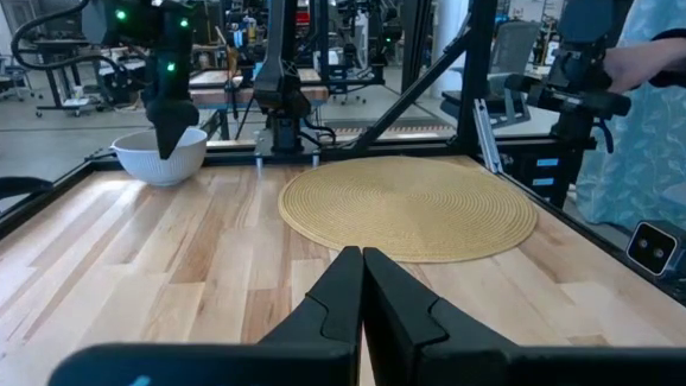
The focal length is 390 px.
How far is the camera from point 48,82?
453.7cm

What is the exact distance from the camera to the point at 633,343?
0.321m

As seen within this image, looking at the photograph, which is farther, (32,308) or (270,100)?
(270,100)

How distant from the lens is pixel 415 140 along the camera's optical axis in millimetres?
834

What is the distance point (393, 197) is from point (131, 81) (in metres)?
0.407

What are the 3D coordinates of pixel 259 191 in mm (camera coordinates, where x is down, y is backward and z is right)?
(-2, -626, -137)

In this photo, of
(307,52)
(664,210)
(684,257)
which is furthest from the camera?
(307,52)

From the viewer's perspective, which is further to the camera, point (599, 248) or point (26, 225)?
point (26, 225)

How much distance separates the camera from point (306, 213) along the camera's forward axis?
0.550 metres

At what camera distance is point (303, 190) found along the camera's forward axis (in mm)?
625

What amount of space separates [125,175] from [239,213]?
30.8 cm

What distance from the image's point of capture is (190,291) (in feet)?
1.267

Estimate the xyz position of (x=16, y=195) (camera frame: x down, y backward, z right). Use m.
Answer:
(0.004, -0.546, -0.482)

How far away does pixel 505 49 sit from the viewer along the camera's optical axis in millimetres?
2916

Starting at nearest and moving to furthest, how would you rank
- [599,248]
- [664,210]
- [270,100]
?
[599,248] < [270,100] < [664,210]

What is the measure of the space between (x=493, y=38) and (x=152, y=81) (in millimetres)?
579

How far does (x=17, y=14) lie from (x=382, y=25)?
459.3cm

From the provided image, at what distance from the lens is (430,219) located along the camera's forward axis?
1.751ft

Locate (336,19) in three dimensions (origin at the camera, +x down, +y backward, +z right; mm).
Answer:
(-1036, -2314, -41)

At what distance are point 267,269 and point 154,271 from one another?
0.412 feet

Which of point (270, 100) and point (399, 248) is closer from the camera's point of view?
point (399, 248)

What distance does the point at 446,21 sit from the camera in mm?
3559

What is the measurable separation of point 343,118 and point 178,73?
9.378 feet
